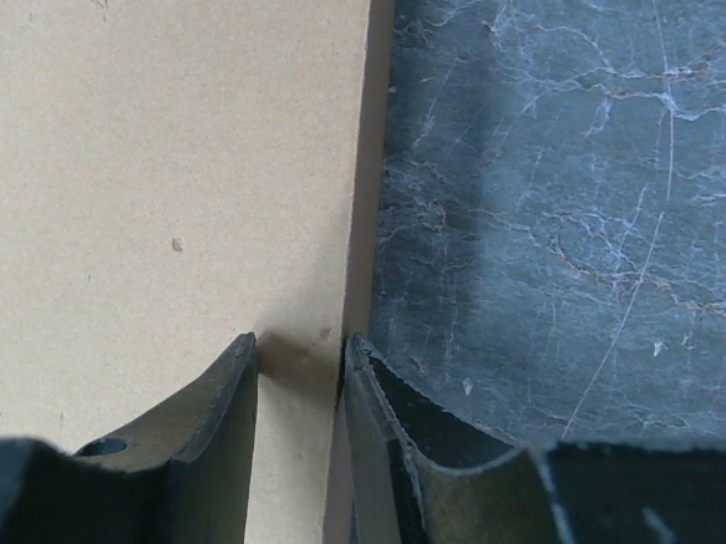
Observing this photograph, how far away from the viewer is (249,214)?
0.507 ft

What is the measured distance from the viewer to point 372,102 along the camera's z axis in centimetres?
16.0

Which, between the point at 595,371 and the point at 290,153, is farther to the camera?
the point at 595,371

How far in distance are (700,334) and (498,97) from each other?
95mm

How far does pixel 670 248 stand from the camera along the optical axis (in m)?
0.169

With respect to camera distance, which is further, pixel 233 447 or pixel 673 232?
pixel 673 232

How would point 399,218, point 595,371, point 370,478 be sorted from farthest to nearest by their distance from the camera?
point 399,218, point 595,371, point 370,478

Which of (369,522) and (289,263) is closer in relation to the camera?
(369,522)

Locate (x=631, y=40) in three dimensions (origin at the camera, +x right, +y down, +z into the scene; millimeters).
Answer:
(81, -70, 174)

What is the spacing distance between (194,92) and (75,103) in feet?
0.171

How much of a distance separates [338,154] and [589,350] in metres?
0.099

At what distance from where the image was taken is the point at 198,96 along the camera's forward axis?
163mm

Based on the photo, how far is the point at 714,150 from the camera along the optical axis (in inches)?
6.54

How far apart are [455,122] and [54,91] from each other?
14.4cm

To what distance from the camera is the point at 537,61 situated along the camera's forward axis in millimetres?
183

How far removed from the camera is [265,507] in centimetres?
14.9

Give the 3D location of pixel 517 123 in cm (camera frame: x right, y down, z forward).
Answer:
(5.0, -4.9, 18.5)

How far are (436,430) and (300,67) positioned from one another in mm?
112

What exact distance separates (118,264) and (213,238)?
0.039 metres

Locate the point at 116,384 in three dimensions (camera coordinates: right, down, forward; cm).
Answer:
(-8.1, 3.7, 16.8)

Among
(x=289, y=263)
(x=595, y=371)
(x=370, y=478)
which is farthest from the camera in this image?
(x=595, y=371)

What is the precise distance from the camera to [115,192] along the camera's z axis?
0.172 metres

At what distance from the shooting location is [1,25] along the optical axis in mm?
193
